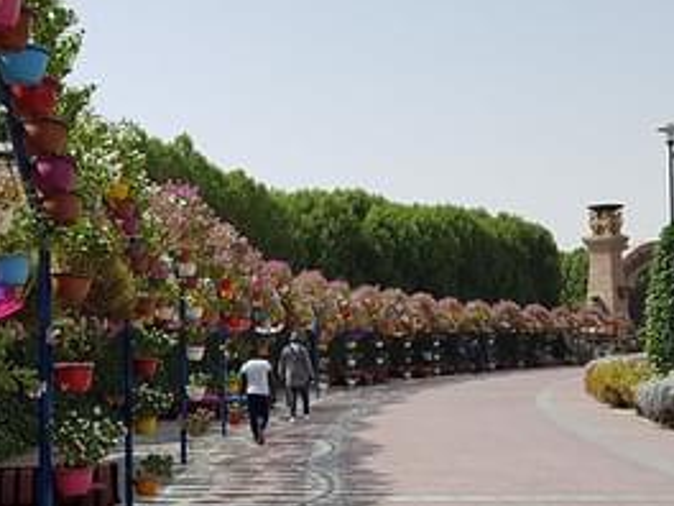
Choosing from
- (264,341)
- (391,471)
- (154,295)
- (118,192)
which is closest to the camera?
(118,192)

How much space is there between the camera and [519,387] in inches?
1566

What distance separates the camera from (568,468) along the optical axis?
1732cm

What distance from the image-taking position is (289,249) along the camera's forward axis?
4638 centimetres

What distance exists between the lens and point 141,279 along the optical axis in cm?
1363

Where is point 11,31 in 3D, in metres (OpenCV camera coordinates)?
(-1.72, -1.17, 6.45)

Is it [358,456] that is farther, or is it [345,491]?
[358,456]

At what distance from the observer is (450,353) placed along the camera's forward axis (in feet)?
171

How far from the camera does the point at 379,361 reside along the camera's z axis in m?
44.8

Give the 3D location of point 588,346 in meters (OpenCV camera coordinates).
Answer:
(12.19, 4.54, 61.87)

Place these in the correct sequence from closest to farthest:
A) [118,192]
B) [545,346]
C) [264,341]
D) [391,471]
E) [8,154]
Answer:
[8,154] < [118,192] < [391,471] < [264,341] < [545,346]

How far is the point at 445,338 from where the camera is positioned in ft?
170

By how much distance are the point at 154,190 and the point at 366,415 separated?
1098 centimetres

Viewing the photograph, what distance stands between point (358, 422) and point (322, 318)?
10.4 metres

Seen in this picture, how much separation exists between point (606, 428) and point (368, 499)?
10.9m

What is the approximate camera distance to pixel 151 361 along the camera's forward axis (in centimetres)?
1650

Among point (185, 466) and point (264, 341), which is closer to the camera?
point (185, 466)

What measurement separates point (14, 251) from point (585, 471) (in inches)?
426

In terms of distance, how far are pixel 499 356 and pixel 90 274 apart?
155 feet

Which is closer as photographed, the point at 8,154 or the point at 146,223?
the point at 8,154

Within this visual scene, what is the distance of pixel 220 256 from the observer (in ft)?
69.9

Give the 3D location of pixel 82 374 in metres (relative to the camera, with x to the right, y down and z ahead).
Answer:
(-2.37, 1.13, 11.45)

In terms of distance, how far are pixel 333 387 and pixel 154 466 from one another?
26.7 metres
